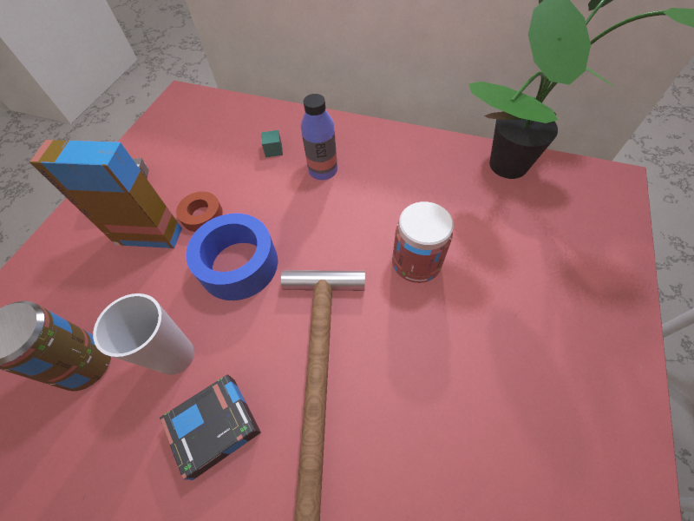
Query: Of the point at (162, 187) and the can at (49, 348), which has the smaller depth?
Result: the can at (49, 348)
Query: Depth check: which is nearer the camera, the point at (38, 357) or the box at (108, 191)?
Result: the point at (38, 357)
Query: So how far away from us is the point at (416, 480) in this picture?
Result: approx. 15.2 inches
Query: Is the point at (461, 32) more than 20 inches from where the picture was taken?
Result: yes
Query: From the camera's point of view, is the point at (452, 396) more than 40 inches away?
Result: no
